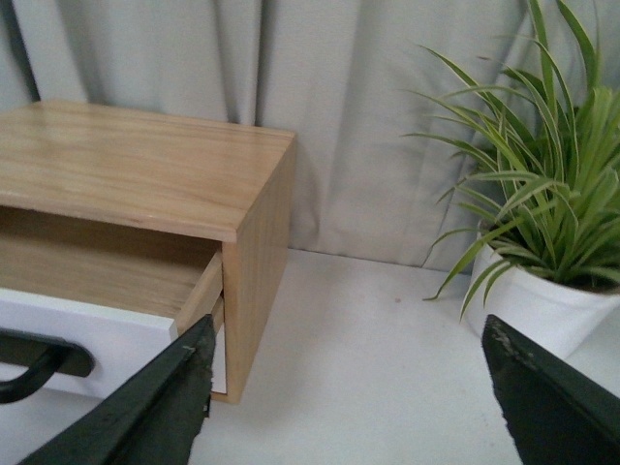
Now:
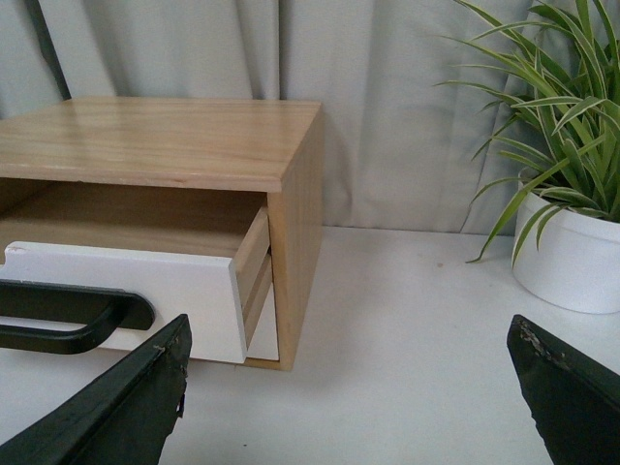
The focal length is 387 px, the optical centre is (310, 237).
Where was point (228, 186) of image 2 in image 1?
[184, 231]
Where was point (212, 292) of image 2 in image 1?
[152, 350]
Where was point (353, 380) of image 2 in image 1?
[297, 417]
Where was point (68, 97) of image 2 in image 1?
[36, 98]
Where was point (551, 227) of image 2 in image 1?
[502, 281]
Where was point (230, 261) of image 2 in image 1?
[172, 322]
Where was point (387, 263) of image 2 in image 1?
[346, 295]
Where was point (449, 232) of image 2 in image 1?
[410, 266]
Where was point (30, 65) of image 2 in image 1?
out of view
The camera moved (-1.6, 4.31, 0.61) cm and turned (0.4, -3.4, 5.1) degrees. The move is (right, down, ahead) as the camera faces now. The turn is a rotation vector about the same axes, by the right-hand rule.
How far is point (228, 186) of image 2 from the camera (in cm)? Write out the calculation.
In image 1: (184, 231)
Lens distortion: small
With the camera's turn undone = (184, 231) rotated by (-0.4, 3.4, -5.1) degrees = (209, 244)
Disparity in y = 244 − 186 = 58 px
Pixels from centre = 244 − 237 = 7 px
Depth = (focal length × move down − pixels from centre × move ahead) ÷ disparity = (387 × 4.31 − 7 × 0.61) ÷ 58 = (1667.97 − 4.27) ÷ 58 = 1663.7 ÷ 58 = 28.7 cm
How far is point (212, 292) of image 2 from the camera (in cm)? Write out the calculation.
In image 1: (152, 350)
Lens distortion: small
With the camera's turn undone = (152, 350) rotated by (-0.4, 3.4, -5.1) degrees = (188, 363)
Disparity in y = 363 − 292 = 71 px
Pixels from centre = 363 − 237 = 126 px
Depth = (focal length × move down − pixels from centre × move ahead) ÷ disparity = (387 × 4.31 − 126 × 0.61) ÷ 71 = (1667.97 − 76.86) ÷ 71 = 1591.11 ÷ 71 = 22.4 cm
